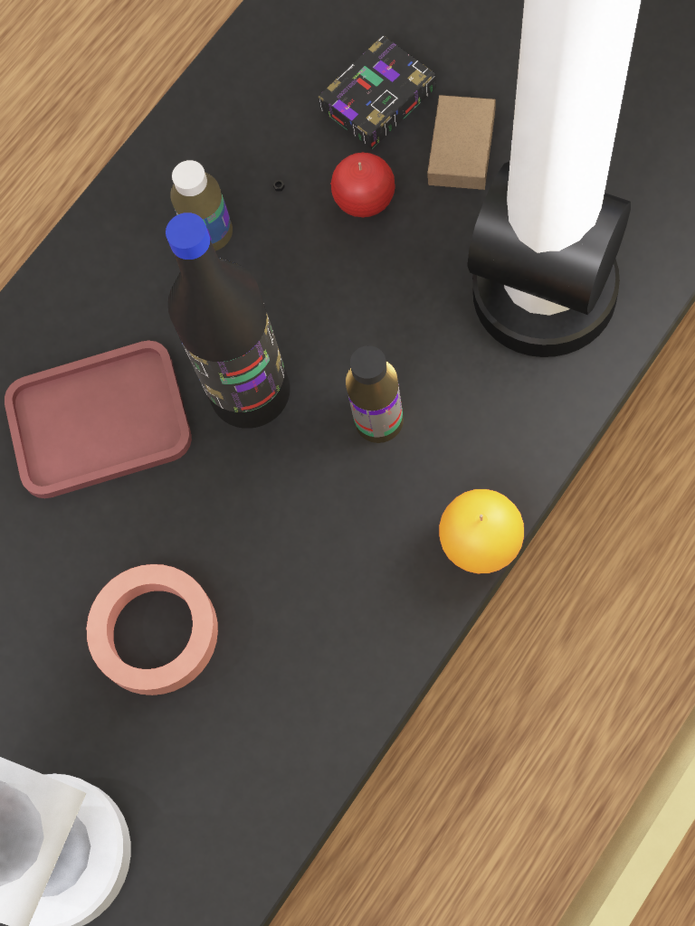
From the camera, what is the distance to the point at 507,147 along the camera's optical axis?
4.565ft

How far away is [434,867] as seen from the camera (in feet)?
6.166

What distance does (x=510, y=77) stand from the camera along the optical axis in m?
1.419

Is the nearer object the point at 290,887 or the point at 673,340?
the point at 290,887

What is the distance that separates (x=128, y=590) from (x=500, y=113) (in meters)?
0.594

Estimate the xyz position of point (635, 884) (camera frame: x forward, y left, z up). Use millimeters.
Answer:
(894, -181, -265)

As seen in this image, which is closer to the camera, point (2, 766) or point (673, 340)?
point (2, 766)

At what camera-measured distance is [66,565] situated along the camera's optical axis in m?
1.284

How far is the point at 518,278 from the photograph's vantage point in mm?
1215

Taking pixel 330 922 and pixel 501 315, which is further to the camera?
pixel 330 922

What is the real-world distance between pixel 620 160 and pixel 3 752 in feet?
2.610

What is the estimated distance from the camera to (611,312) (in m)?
1.297

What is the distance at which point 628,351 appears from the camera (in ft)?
4.283

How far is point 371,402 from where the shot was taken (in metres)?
1.210

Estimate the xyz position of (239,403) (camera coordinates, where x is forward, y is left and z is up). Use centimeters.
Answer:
(125.8, 9.6, 5.2)

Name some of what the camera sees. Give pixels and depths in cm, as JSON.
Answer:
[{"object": "tray", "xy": [97, 420], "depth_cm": 132.8}]

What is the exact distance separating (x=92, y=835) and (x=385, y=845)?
31.58 inches

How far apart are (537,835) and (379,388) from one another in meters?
0.909
